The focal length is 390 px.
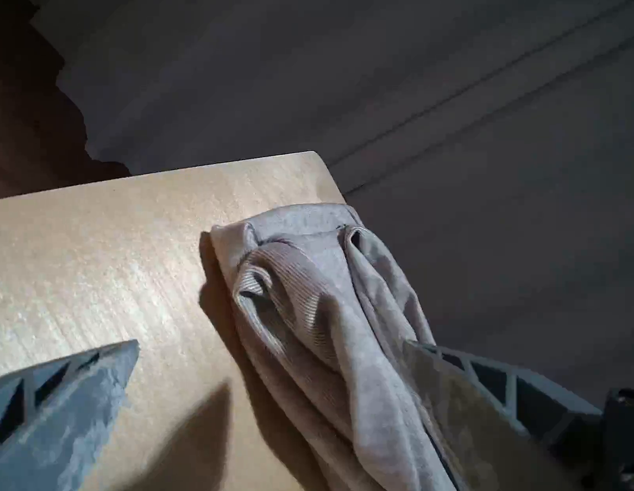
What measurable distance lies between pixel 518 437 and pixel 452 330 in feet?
3.163

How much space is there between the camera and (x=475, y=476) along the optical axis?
7.8cm

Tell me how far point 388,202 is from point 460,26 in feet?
1.333

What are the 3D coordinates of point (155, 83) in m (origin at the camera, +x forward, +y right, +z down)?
(0.988, -0.441, -0.448)

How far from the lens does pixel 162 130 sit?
3.365ft

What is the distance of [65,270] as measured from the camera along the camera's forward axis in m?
0.117

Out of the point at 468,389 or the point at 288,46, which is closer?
the point at 468,389

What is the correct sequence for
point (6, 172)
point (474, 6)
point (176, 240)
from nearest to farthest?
point (176, 240) → point (474, 6) → point (6, 172)

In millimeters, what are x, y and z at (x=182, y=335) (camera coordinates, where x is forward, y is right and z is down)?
(151, -54, 37)

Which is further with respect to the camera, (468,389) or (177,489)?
(177,489)

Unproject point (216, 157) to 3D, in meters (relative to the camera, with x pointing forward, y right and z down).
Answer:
(1.001, -0.265, -0.238)

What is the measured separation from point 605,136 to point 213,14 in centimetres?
93.7

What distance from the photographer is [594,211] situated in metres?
0.805

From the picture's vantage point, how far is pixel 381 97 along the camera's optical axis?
850 mm

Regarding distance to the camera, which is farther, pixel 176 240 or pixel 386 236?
pixel 386 236

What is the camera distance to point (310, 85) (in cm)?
88.2

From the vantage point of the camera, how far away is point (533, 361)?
0.929 meters

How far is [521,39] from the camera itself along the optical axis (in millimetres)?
744

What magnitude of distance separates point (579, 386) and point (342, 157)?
2.676ft

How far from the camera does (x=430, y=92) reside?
0.820 meters

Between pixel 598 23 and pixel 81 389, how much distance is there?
3.298 ft

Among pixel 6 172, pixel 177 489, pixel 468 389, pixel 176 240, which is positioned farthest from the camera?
pixel 6 172

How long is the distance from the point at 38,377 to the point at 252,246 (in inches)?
4.31
